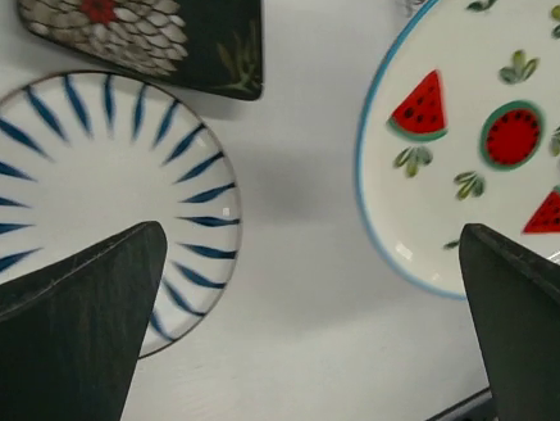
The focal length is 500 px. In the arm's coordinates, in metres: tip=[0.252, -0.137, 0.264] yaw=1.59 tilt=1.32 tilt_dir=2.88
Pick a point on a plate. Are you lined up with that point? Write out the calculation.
Plate: at (559, 44)
Going straight down, the gripper lands at: (32, 283)
Error right in the picture ≈ 0.139 m
Error up in the picture ≈ 0.114 m
Picture right, in the arm's axes = (cos(yaw), sin(yaw)) = (cos(1.59), sin(1.59)) = (-0.019, 1.000)
Picture up, in the arm's axes = (-sin(yaw), cos(yaw)) = (-1.000, -0.019)
Move = error right * picture right + error up * picture up = 0.139 * (-0.019, 1.000) + 0.114 * (-1.000, -0.019) = (-0.117, 0.137) m
New position = tip + move = (0.252, -0.137) + (-0.117, 0.137) = (0.135, 0.000) m
Distance to move = sqrt((-0.117)^2 + 0.137^2) = 0.180 m
Lined up (within 0.02 m)? 0.180 >= 0.02, so no
